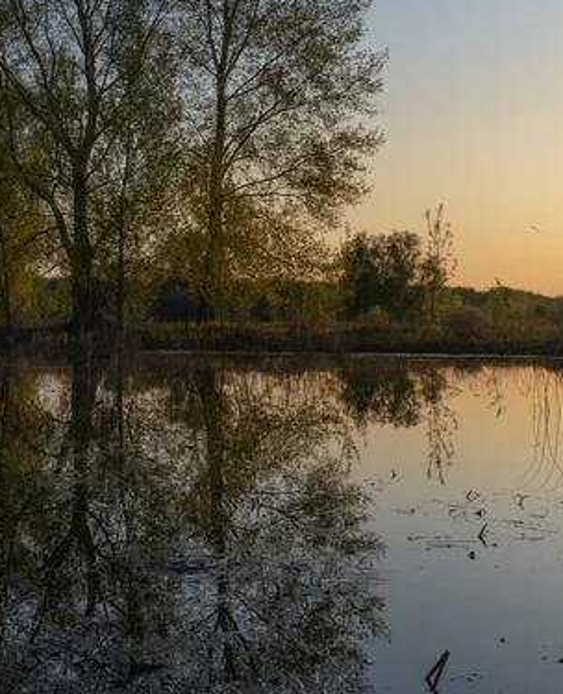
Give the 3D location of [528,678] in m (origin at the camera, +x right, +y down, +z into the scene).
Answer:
(1.16, 1.55, 4.90)

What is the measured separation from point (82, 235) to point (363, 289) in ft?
95.3

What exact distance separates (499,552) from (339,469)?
3.25 meters

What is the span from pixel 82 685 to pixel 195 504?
387 cm

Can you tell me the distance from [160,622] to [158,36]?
23.2 metres

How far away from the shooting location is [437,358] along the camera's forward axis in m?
29.0

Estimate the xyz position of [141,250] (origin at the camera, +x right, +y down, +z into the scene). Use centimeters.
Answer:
(-366, -252, 2703)

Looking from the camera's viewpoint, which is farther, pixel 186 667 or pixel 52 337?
pixel 52 337

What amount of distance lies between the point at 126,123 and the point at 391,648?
73.1ft

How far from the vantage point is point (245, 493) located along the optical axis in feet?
29.2

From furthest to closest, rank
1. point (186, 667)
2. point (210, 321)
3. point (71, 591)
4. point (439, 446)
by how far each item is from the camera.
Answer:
point (210, 321), point (439, 446), point (71, 591), point (186, 667)

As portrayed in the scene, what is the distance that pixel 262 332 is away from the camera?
29564 millimetres

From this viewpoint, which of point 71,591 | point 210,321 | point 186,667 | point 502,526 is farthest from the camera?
point 210,321

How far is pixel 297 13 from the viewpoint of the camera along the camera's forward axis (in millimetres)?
26517

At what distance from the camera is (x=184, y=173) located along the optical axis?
26451 millimetres

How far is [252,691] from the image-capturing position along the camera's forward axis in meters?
4.56

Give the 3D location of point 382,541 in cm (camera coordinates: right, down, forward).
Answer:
(72, 139, 748)

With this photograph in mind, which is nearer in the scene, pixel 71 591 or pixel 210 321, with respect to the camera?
pixel 71 591

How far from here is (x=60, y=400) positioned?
53.6 feet

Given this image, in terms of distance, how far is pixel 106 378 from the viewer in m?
20.7

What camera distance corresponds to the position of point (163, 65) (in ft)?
85.8

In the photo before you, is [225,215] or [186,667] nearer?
[186,667]

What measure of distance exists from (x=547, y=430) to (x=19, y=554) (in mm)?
8357
